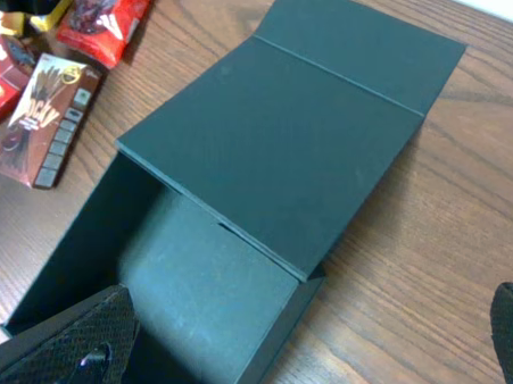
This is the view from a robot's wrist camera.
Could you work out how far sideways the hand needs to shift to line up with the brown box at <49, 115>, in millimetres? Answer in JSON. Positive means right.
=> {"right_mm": -288}
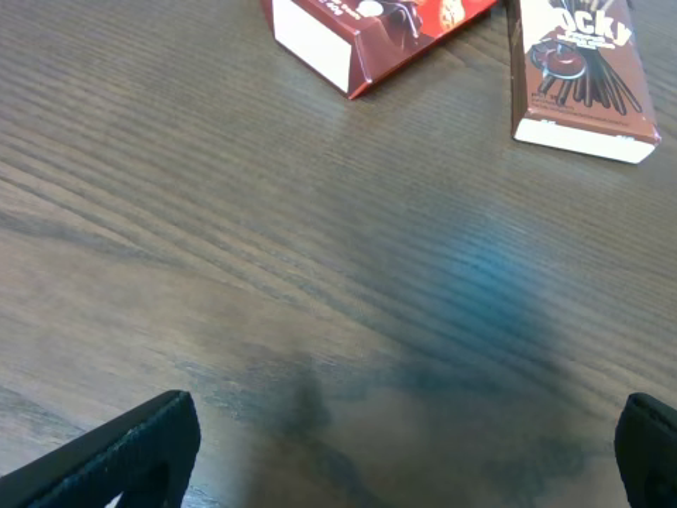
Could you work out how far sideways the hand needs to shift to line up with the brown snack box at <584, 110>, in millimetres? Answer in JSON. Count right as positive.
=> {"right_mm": 95}
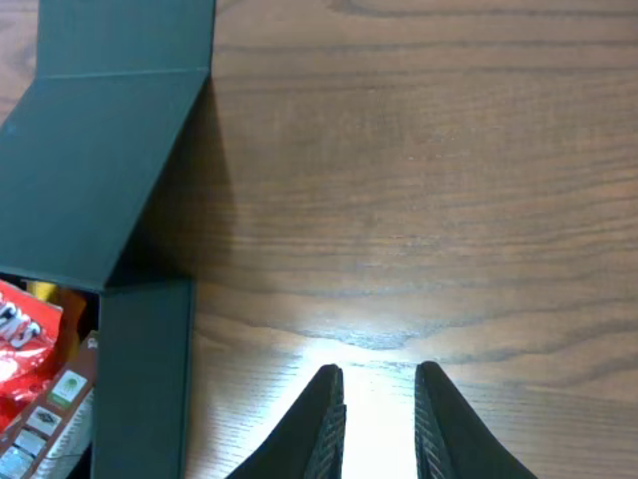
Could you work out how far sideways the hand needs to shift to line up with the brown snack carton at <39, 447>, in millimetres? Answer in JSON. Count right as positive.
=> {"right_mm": -206}
